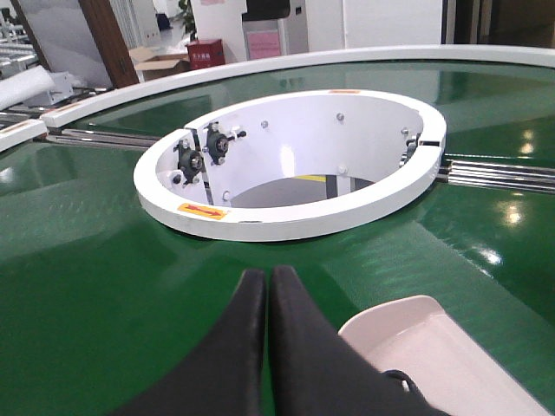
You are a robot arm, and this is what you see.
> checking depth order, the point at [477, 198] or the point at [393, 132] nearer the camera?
The point at [477, 198]
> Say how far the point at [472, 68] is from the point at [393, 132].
19.6 in
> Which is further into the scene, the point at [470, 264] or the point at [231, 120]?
The point at [231, 120]
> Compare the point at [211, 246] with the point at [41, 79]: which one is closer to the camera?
The point at [211, 246]
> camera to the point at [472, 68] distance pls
49.6 in
